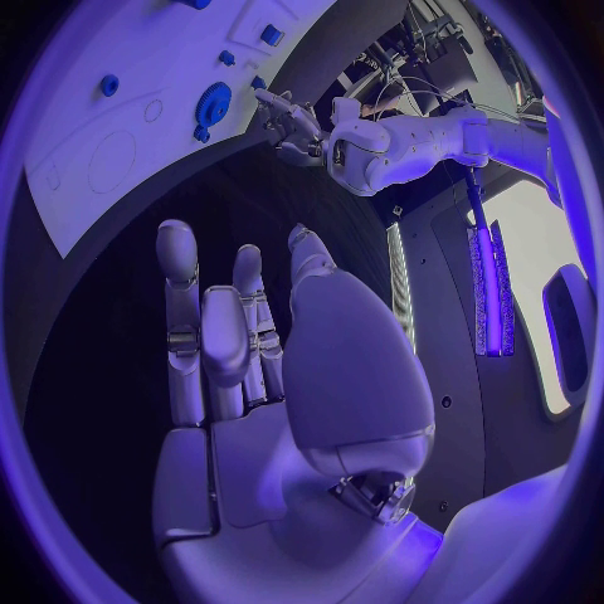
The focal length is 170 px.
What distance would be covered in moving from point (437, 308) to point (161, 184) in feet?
7.370

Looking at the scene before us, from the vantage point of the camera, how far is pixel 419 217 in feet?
7.510

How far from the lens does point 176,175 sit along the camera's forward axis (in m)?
0.237

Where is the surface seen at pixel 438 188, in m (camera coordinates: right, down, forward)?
(2.597, -1.661, 2.194)

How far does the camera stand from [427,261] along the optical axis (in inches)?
73.55

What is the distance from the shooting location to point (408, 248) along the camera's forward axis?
2220 millimetres

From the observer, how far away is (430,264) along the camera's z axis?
180.3 cm

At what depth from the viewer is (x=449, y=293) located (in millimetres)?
1459

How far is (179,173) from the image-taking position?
240 mm

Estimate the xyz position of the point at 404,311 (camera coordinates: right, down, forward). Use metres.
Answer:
(1.326, 0.104, 1.845)

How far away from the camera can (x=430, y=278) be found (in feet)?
5.670

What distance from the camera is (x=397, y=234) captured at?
2.523 m

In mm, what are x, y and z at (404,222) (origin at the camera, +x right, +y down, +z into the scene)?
(1892, -1113, 2510)
